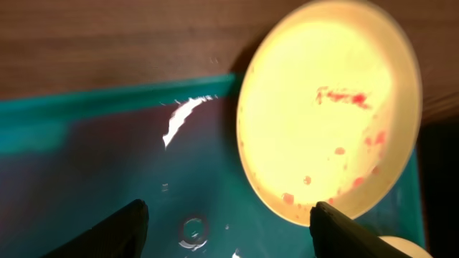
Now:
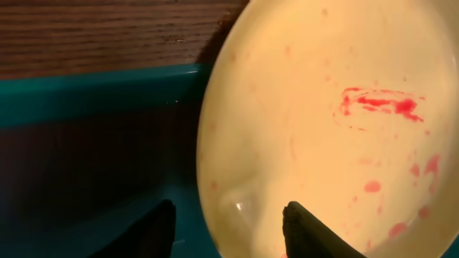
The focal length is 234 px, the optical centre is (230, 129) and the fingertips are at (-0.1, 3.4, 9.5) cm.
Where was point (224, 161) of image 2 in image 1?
[247, 129]
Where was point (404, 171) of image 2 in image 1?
[360, 142]
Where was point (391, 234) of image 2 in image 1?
[354, 185]
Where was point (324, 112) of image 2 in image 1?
[306, 104]
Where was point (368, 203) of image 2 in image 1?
[337, 162]
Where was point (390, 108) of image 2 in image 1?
[348, 100]
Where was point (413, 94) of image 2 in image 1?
[363, 91]
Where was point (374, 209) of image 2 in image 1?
[341, 167]
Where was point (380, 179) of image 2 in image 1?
[344, 146]
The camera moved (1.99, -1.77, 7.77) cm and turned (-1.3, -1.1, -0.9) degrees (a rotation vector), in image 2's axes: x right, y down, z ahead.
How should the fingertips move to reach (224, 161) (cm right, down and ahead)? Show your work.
Match in image 1: (247, 129)
Lens distortion: small
Corrected for the turn = (247, 129) rotated by (1.3, 1.1, 0.9) degrees = (252, 124)
Disparity in y = 124 - 161 = -37 px
Pixels from centre = 124 - 129 = -5 px
Depth = (focal length * move down - pixels from centre * move ahead) / disparity = (234 * (-1.77) - (-5) * 7.77) / (-37) = (-414.18 - (-38.85)) / (-37) = -375.33 / (-37) = 10.1 cm
Right of the camera = (x - centre x) * depth / focal length = (224 - 230) * 10.1 / 234 = -0.3 cm
Down from the camera = (y - centre y) * depth / focal length = (161 - 129) * 10.1 / 234 = 1.4 cm
From the fingertips = (right, down, depth) - fingertips = (-0.3, 1.4, 10.1) - (-0.1, 3.4, 9.5) = (-0.2, -2.0, 0.6) cm
Between the fingers? maybe
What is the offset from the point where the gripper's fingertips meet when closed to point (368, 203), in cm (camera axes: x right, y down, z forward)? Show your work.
Match in image 1: (337, 162)
Lens distortion: small
Corrected for the turn = (337, 162) rotated by (1.3, 1.1, 0.9) degrees = (342, 159)
Disparity in y = 159 - 203 = -44 px
Pixels from centre = 159 - 129 = 30 px
Depth = (focal length * move down - pixels from centre * move ahead) / disparity = (234 * (-1.77) - 30 * 7.77) / (-44) = (-414.18 - 233.1) / (-44) = -647.28 / (-44) = 14.7 cm
Right of the camera = (x - centre x) * depth / focal length = (368 - 230) * 14.7 / 234 = 8.7 cm
Down from the camera = (y - centre y) * depth / focal length = (203 - 129) * 14.7 / 234 = 4.6 cm
From the fingertips = (right, down, depth) - fingertips = (8.7, 4.6, 14.7) - (-0.1, 3.4, 9.5) = (8.8, 1.2, 5.2) cm
Between the fingers? no
